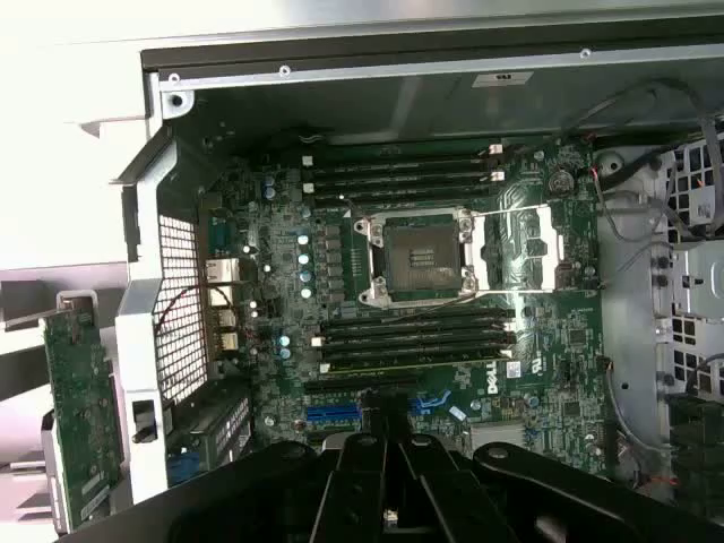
Query: Locate the motherboard and estimate the distance from the camera (inches).
Result: (451, 338), 13.8 in
